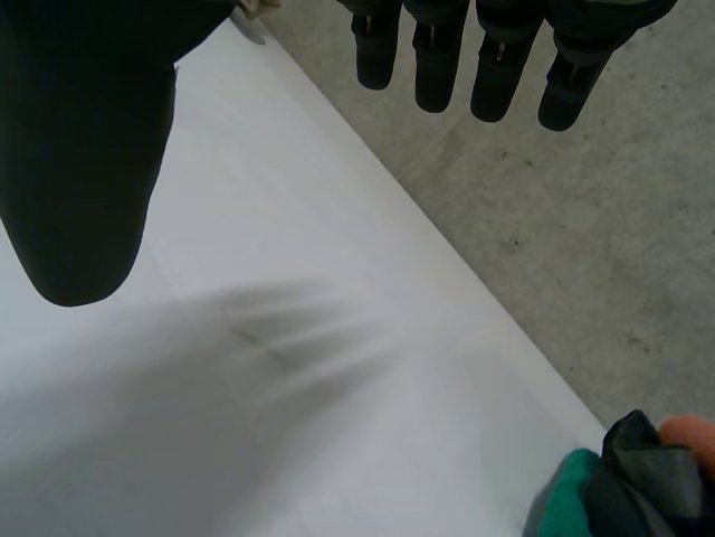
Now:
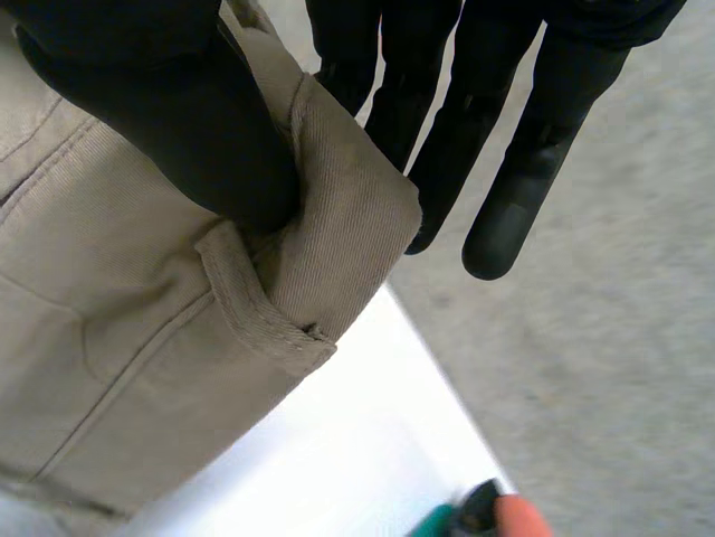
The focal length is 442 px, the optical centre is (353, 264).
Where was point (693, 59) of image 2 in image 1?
out of view
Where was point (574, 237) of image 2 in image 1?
[663, 148]
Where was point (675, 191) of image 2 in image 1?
out of view
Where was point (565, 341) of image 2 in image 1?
[668, 268]
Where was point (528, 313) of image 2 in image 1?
[618, 243]
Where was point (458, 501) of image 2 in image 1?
[582, 455]
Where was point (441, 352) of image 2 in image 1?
[517, 306]
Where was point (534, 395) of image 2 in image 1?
[637, 337]
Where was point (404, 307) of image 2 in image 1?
[468, 261]
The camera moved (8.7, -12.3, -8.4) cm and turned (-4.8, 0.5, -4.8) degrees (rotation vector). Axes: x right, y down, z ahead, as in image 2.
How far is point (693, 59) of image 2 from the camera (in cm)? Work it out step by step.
Same point in image 1: out of view, so can't triangulate
Estimated depth ≈ 55.5 cm
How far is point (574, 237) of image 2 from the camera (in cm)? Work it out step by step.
Same point in image 1: (663, 148)
Lens distortion: small
With the camera's turn undone = (663, 148) rotated by (4.8, -0.5, 4.8) degrees = (675, 135)
Shift in y = 135 − 237 = -102 px
Pixels from centre = 135 − 264 = -129 px
Depth = (focal length × move down − pixels from centre × move ahead) / shift = (442 × (-12.3) − (-129) × (-8.4)) / (-102) = (-5436.6 − 1083.6) / (-102) = -6520.2 / (-102) = 63.9 cm
